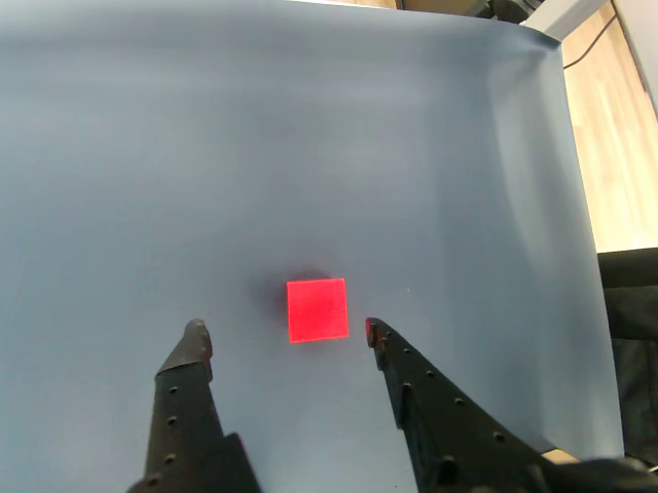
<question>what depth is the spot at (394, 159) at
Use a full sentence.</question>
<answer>The estimated depth of the spot at (394, 159) from the camera is 22.6cm.</answer>
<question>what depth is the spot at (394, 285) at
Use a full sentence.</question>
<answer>The estimated depth of the spot at (394, 285) from the camera is 21.0cm.</answer>
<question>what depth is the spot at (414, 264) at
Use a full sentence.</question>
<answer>The estimated depth of the spot at (414, 264) from the camera is 21.5cm.</answer>
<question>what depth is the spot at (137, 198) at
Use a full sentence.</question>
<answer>The estimated depth of the spot at (137, 198) from the camera is 18.9cm.</answer>
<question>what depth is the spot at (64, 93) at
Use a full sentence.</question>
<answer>The estimated depth of the spot at (64, 93) from the camera is 18.9cm.</answer>
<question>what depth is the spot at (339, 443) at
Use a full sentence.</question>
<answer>The estimated depth of the spot at (339, 443) from the camera is 18.7cm.</answer>
